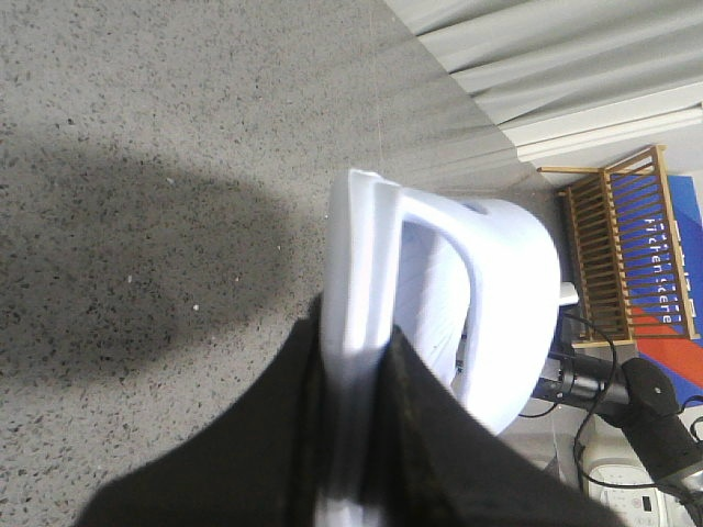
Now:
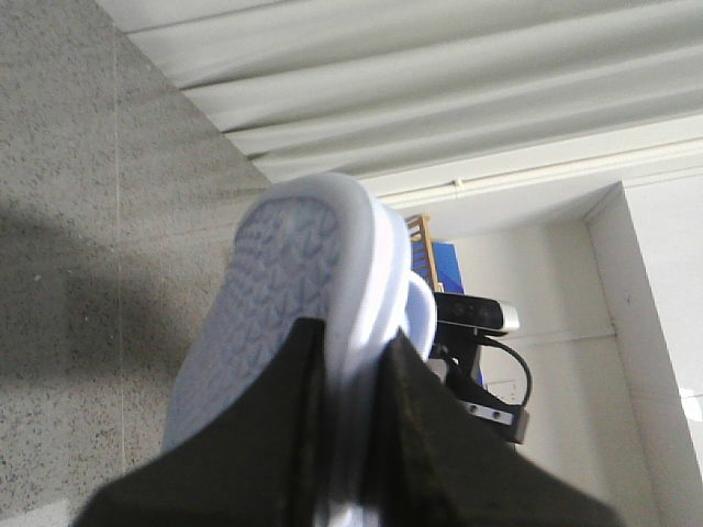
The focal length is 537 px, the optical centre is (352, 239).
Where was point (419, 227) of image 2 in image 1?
[651, 158]
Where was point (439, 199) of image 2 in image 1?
[679, 125]
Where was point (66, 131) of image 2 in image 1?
[344, 85]
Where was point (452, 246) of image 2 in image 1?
[689, 179]
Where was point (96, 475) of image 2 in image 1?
hidden
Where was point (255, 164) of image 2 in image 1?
[477, 101]
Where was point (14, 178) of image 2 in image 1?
[318, 127]
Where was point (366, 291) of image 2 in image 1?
moved
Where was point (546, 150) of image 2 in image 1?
out of view
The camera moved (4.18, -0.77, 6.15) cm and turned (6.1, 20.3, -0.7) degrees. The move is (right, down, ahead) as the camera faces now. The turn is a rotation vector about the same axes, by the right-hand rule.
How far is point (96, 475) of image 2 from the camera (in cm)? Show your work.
In image 1: hidden, so can't triangulate
Depth ≈ 39.3 cm
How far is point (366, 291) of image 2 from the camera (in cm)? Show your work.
In image 1: it moved, so can't triangulate
Depth ≈ 10.4 cm
